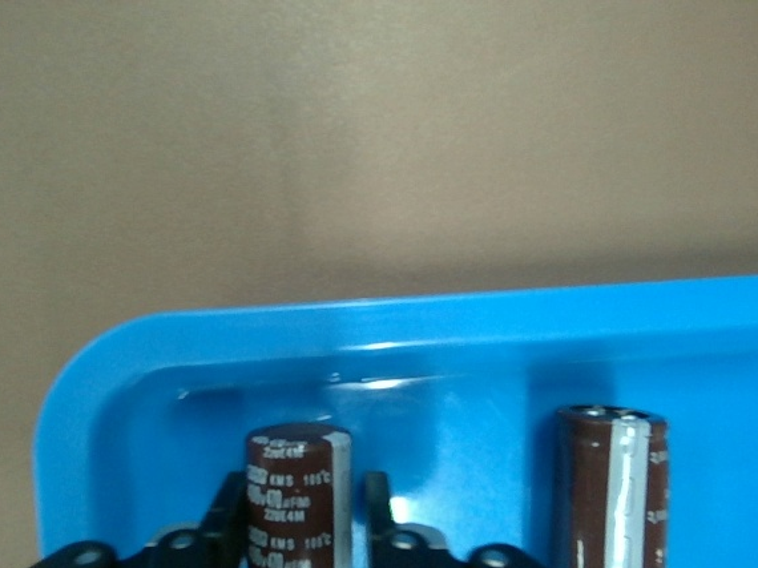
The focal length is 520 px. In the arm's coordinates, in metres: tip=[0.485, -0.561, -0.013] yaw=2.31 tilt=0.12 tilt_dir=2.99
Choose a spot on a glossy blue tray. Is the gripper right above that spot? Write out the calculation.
Glossy blue tray: pixel (447, 386)
Spot straight below the gripper: (305, 519)
Offset right in the image ≈ 0.044 m
Offset up in the image ≈ 0.042 m
Image right, in the arm's axes = (cos(yaw), sin(yaw)) = (cos(2.31), sin(2.31)) = (-0.674, 0.739)
Image up, in the arm's axes = (-sin(yaw), cos(yaw)) = (-0.739, -0.674)
Move = offset right × image right + offset up × image up = 0.044 × (-0.674, 0.739) + 0.042 × (-0.739, -0.674) = (-0.061, 0.004) m
Goal = tip + move = (0.485, -0.561) + (-0.061, 0.004) = (0.424, -0.557) m
Length of the move = √((-0.061)² + 0.004²) = 0.061 m
Lined up (within 0.02 m)? 0.061 ≥ 0.02, so no
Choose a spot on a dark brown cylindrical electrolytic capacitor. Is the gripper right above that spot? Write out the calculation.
Dark brown cylindrical electrolytic capacitor: pixel (299, 462)
Spot straight below the gripper: (305, 519)
Offset right in the image ≈ -0.003 m
Offset up in the image ≈ 0.028 m
Image right, in the arm's axes = (cos(yaw), sin(yaw)) = (cos(2.31), sin(2.31)) = (-0.674, 0.739)
Image up, in the arm's axes = (-sin(yaw), cos(yaw)) = (-0.739, -0.674)
Move = offset right × image right + offset up × image up = -0.003 × (-0.674, 0.739) + 0.028 × (-0.739, -0.674) = (-0.019, -0.021) m
Goal = tip + move = (0.485, -0.561) + (-0.019, -0.021) = (0.466, -0.582) m
Length of the move = √((-0.019)² + (-0.021)²) = 0.028 m
Lined up (within 0.02 m)? 0.028 ≥ 0.02, so no
